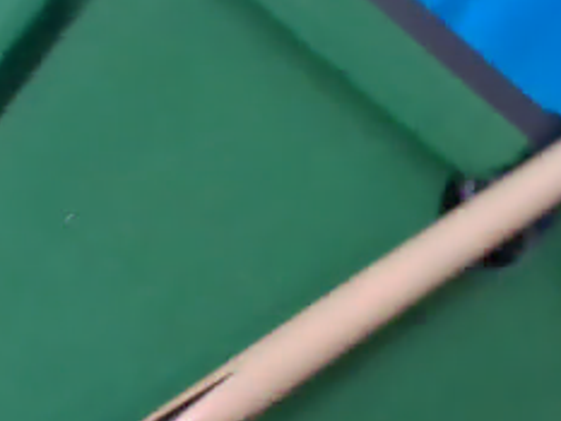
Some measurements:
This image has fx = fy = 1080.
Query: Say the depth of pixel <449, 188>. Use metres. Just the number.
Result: 0.336
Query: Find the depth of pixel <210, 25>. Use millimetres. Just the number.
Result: 305
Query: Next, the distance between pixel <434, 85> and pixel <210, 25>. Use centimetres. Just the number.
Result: 6.4
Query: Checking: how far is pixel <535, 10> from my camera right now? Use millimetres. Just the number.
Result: 392
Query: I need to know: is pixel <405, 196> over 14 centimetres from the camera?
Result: yep
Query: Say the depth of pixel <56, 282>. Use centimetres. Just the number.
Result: 30.2
